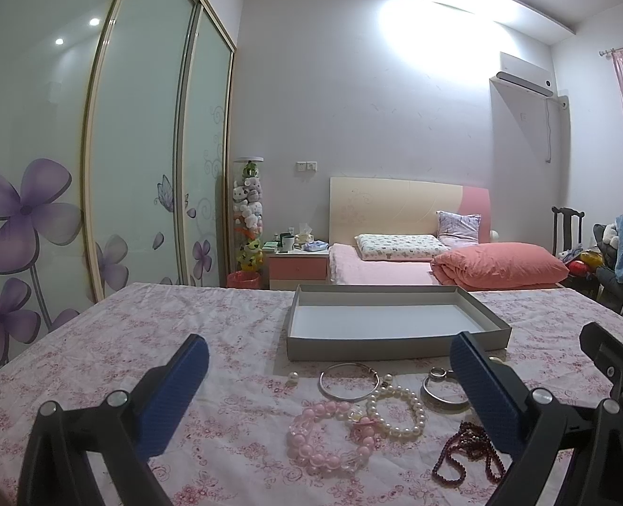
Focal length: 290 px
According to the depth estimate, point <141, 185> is 1193 mm from the camera.
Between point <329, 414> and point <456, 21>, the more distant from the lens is point <456, 21>.
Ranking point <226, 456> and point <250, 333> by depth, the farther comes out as point <250, 333>.
